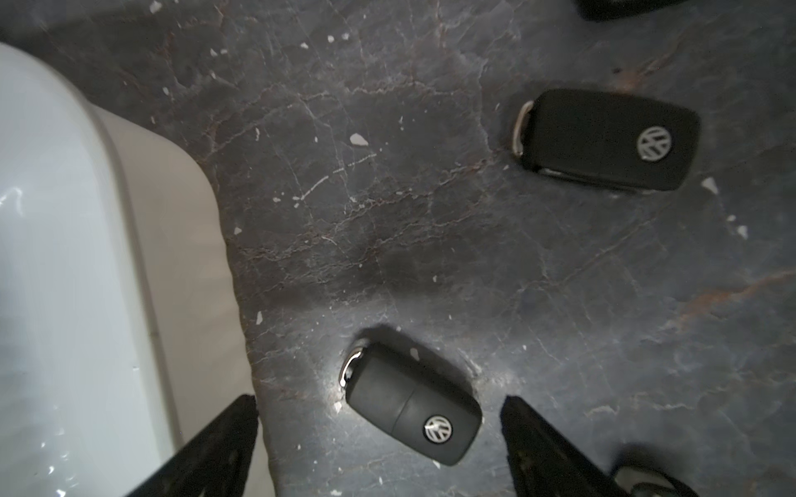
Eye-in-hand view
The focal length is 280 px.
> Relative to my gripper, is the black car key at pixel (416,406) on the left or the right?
Right.
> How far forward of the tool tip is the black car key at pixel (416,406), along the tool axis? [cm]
Around 2.4 cm.
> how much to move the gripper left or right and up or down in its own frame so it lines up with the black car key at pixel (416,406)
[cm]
1.5 cm right; 3.3 cm down.
